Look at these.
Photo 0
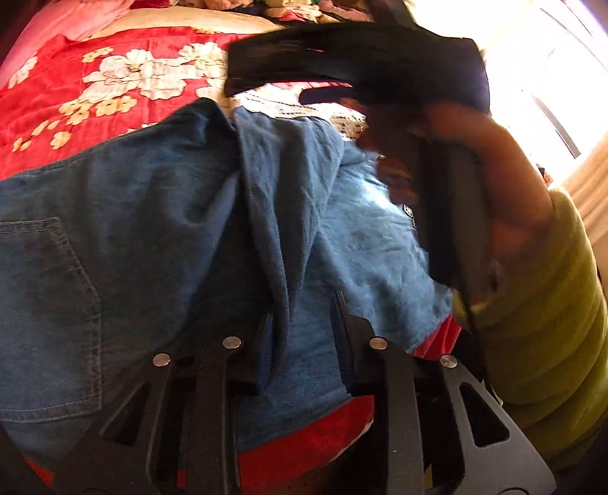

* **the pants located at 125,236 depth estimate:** 9cm
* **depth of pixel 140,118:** 15cm
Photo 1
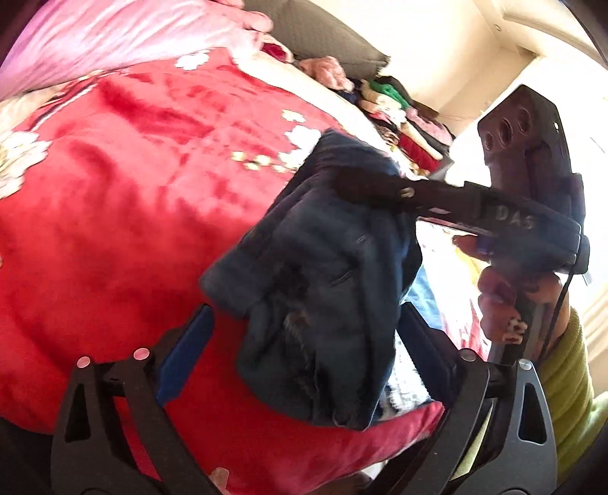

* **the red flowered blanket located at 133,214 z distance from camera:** 13cm
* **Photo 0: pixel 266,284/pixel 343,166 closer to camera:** Pixel 266,284
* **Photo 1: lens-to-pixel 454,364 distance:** 6cm
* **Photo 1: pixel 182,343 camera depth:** 8cm
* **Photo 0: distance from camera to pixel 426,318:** 18cm
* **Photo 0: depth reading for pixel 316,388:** 12cm
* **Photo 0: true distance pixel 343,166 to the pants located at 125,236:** 19cm
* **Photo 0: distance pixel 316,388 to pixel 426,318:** 13cm
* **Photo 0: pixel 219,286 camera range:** 11cm
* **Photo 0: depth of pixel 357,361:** 7cm
